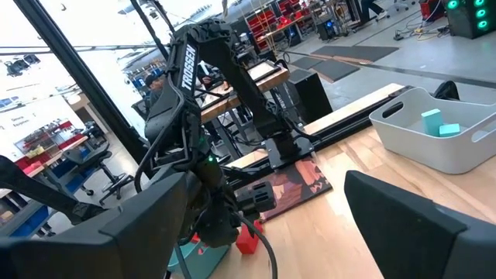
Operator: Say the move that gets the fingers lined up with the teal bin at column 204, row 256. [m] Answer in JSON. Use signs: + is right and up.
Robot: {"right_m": -0.094, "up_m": -0.329}
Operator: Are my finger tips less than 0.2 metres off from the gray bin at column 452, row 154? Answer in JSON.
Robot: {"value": false}
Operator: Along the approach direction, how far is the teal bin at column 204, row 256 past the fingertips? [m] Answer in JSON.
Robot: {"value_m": 0.273}
